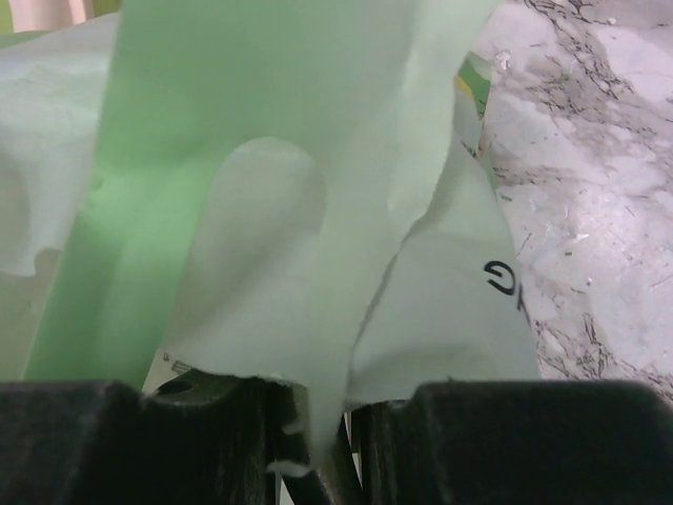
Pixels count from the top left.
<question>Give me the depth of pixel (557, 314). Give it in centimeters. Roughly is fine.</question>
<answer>27 cm.</answer>
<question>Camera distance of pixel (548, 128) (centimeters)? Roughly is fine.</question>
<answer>26 cm.</answer>
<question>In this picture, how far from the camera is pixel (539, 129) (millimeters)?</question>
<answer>260 mm.</answer>
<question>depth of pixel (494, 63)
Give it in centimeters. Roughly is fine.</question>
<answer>26 cm.</answer>
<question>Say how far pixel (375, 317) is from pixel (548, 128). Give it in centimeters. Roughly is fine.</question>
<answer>24 cm.</answer>
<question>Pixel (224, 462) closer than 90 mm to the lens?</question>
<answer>Yes.</answer>
